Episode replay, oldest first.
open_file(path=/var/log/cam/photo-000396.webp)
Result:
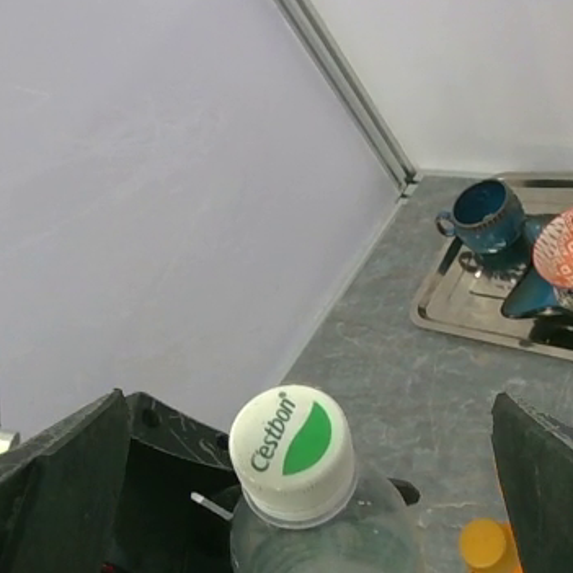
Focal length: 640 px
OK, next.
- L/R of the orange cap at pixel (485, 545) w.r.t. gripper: Right
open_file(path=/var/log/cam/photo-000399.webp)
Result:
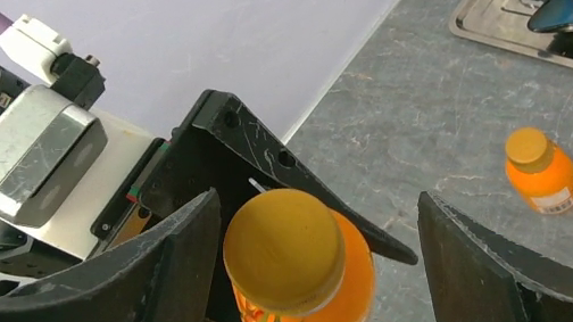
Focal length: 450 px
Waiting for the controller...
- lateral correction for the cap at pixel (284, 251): Left
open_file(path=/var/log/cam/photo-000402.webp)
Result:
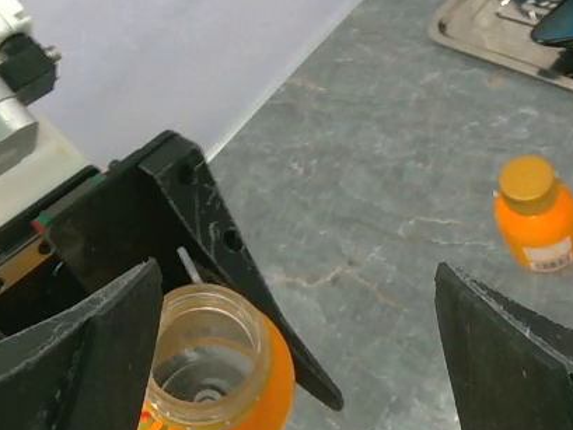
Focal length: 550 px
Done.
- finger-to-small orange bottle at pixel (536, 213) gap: 12.3 inches
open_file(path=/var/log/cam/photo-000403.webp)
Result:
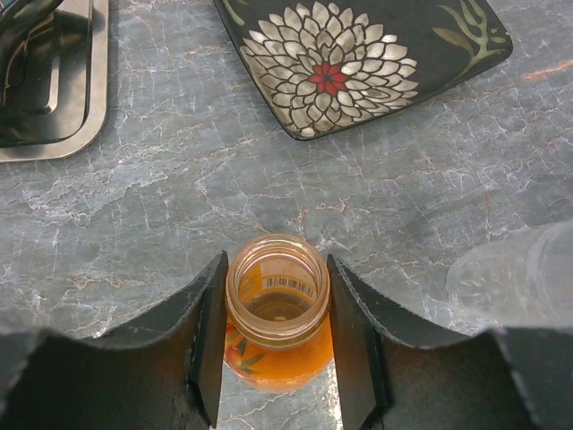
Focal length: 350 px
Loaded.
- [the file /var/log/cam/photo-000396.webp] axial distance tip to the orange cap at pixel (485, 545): 3.9 inches
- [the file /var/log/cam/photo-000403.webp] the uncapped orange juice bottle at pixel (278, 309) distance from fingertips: 0.7 inches
